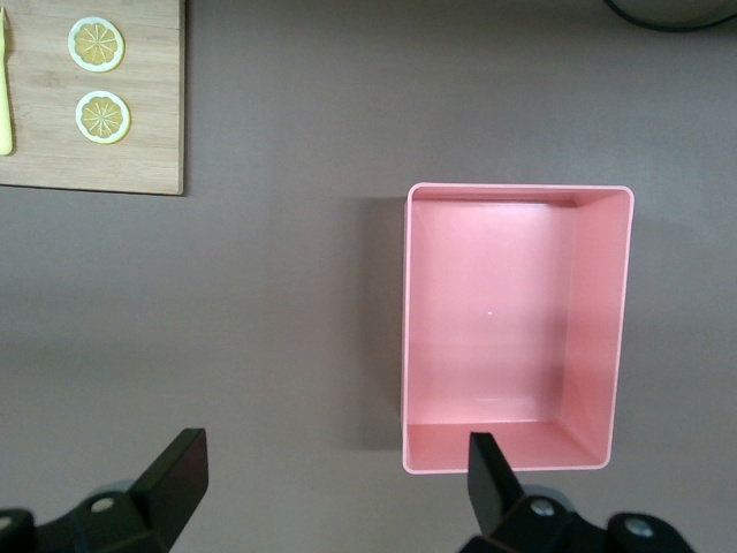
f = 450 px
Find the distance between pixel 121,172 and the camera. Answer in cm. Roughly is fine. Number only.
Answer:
52
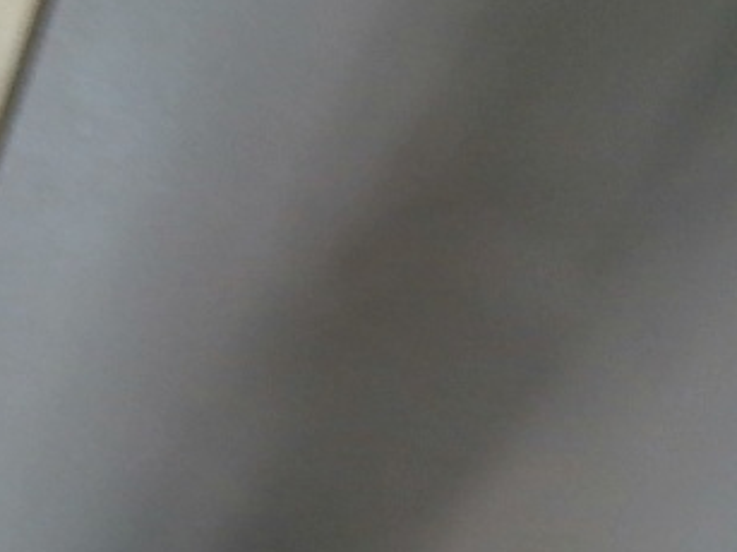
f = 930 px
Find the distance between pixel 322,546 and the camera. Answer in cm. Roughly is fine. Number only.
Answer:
44
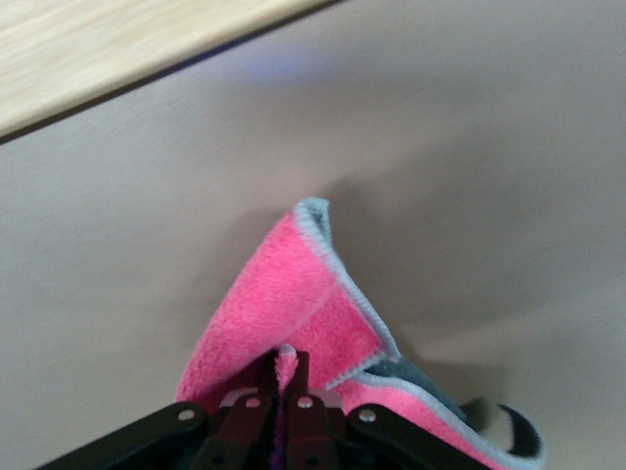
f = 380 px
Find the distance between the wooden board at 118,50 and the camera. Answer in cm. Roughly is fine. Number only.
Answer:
12
